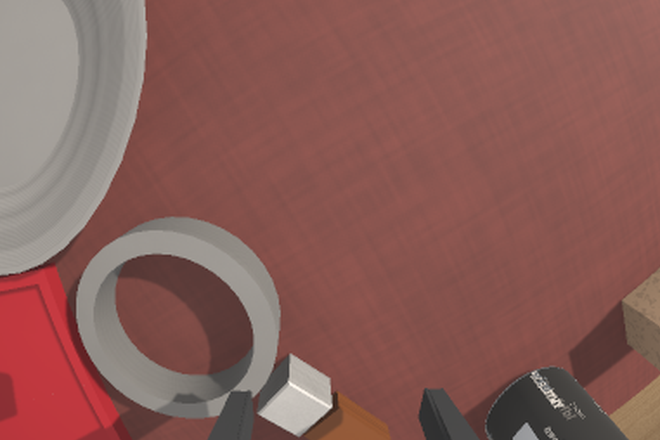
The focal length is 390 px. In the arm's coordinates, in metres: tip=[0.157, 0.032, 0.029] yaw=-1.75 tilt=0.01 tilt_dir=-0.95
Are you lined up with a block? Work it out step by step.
Block: at (349, 432)
Going straight down, the gripper lands at: (331, 345)
Gap right in the image: about 0.010 m
Gap up in the image: about -0.045 m
Image right, in the arm's axes = (cos(yaw), sin(yaw)) = (cos(-1.75), sin(-1.75)) = (-0.178, -0.984)
Image up, in the arm's axes = (-sin(yaw), cos(yaw)) = (0.984, -0.178)
Move = gap right * image right + gap up * image up = 0.010 * (-0.178, -0.984) + (-0.045) * (0.984, -0.178) = (-0.046, -0.002) m
Goal = tip + move = (0.157, 0.032) + (-0.046, -0.002) = (0.111, 0.030) m
Distance to move = sqrt((-0.046)^2 + (-0.002)^2) = 0.046 m
Lined up (within 0.02 m)? 0.046 >= 0.02, so no
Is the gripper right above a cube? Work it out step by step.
Cube: at (295, 395)
Going straight down, the gripper lands at: (331, 345)
Gap right in the image: about -0.017 m
Gap up in the image: about -0.011 m
Image right, in the arm's axes = (cos(yaw), sin(yaw)) = (cos(-1.75), sin(-1.75)) = (-0.178, -0.984)
Image up, in the arm's axes = (-sin(yaw), cos(yaw)) = (0.984, -0.178)
Move = gap right * image right + gap up * image up = -0.017 * (-0.178, -0.984) + (-0.011) * (0.984, -0.178) = (-0.008, 0.019) m
Goal = tip + move = (0.157, 0.032) + (-0.008, 0.019) = (0.149, 0.051) m
Distance to move = sqrt((-0.008)^2 + 0.019^2) = 0.021 m
Lined up (within 0.02 m)? 0.021 >= 0.02, so no
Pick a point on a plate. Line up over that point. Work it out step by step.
Plate: at (14, 96)
Going straight down, the gripper lands at: (331, 345)
Gap right in the image: about -0.158 m
Gap up in the image: about 0.131 m
Image right, in the arm's axes = (cos(yaw), sin(yaw)) = (cos(-1.75), sin(-1.75)) = (-0.178, -0.984)
Image up, in the arm's axes = (-sin(yaw), cos(yaw)) = (0.984, -0.178)
Move = gap right * image right + gap up * image up = -0.158 * (-0.178, -0.984) + 0.131 * (0.984, -0.178) = (0.157, 0.132) m
Goal = tip + move = (0.157, 0.032) + (0.157, 0.132) = (0.314, 0.164) m
Distance to move = sqrt(0.157^2 + 0.132^2) = 0.205 m
Lined up before moving (within 0.02 m)? 0.205 >= 0.02, so no
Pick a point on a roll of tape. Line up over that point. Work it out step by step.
Roll of tape: at (135, 364)
Going straight down, the gripper lands at: (331, 345)
Gap right in the image: about -0.100 m
Gap up in the image: about -0.008 m
Image right, in the arm's axes = (cos(yaw), sin(yaw)) = (cos(-1.75), sin(-1.75)) = (-0.178, -0.984)
Image up, in the arm's axes = (-sin(yaw), cos(yaw)) = (0.984, -0.178)
Move = gap right * image right + gap up * image up = -0.100 * (-0.178, -0.984) + (-0.008) * (0.984, -0.178) = (0.010, 0.100) m
Goal = tip + move = (0.157, 0.032) + (0.010, 0.100) = (0.167, 0.132) m
Distance to move = sqrt(0.010^2 + 0.100^2) = 0.100 m
Lined up before moving (within 0.02 m)? 0.100 >= 0.02, so no
